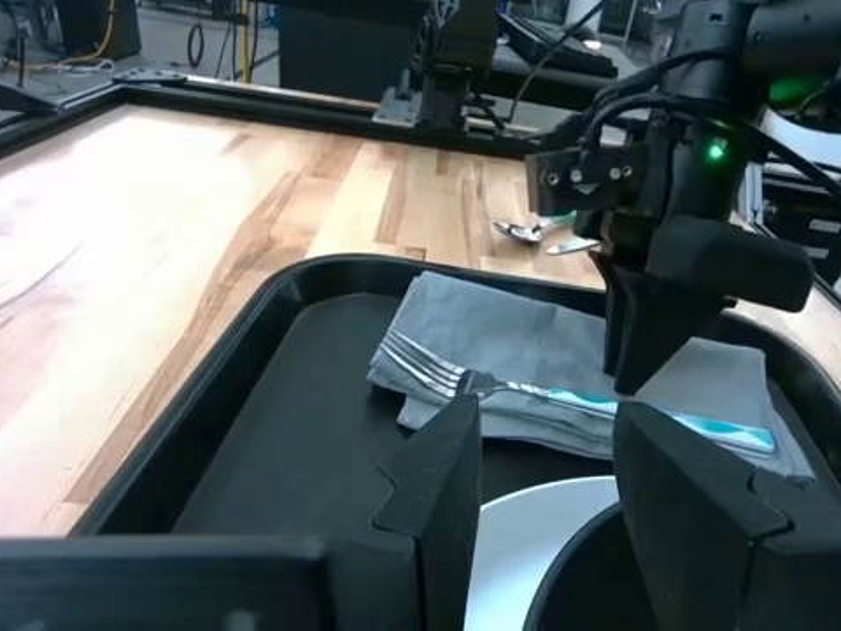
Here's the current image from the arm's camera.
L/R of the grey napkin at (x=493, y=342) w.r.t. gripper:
Left
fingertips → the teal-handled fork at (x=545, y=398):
21 cm
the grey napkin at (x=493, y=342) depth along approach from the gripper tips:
23 cm
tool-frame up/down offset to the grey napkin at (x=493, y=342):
Down 8 cm
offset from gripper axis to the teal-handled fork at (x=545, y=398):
Right 2 cm; down 9 cm
